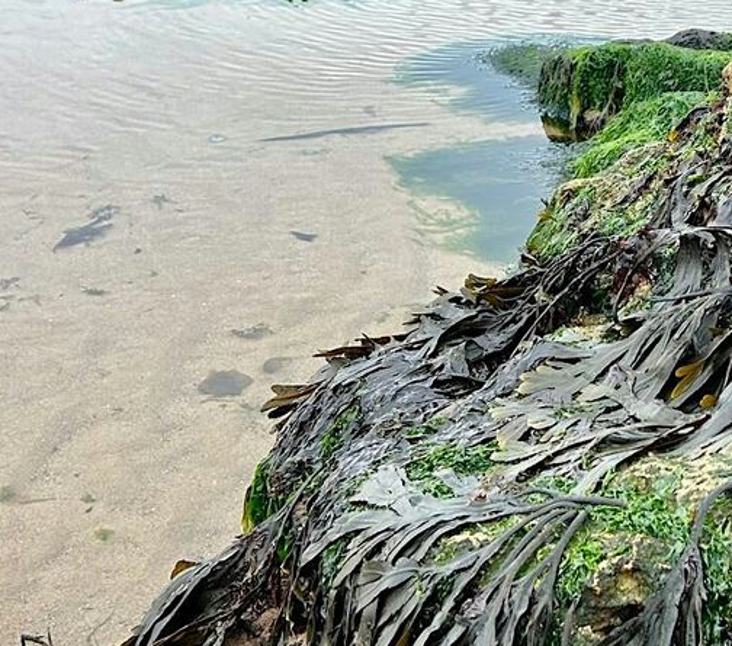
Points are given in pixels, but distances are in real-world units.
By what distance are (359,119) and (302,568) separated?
350cm

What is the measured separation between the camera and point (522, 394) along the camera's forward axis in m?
2.32

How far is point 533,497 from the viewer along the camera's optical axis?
1926mm

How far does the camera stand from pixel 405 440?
2310mm

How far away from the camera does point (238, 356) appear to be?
3.62 metres

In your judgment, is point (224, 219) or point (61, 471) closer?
point (61, 471)

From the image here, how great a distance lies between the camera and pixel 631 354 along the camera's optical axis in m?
2.25

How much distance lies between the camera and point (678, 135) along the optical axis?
337 cm

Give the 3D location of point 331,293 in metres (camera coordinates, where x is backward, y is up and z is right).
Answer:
(-3.92, 0.09, -0.10)

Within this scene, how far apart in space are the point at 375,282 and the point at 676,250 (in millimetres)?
1541

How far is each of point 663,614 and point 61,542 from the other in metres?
1.65

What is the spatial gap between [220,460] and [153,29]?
4139 millimetres

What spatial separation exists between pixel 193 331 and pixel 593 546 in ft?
6.99

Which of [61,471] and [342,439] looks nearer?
[342,439]

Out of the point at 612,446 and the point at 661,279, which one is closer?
the point at 612,446

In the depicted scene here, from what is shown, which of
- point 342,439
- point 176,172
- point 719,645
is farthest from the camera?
point 176,172

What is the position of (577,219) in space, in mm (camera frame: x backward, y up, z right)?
(-3310, 269, 555)

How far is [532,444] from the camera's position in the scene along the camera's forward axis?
82.3 inches

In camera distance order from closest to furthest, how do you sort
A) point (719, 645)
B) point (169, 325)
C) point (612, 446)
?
point (719, 645) < point (612, 446) < point (169, 325)

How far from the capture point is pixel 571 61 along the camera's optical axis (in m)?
5.23

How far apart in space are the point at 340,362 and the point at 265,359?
778mm

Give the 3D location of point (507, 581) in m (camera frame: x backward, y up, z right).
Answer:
(-1.77, -0.35, 0.20)

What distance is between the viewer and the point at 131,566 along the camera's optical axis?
286 centimetres
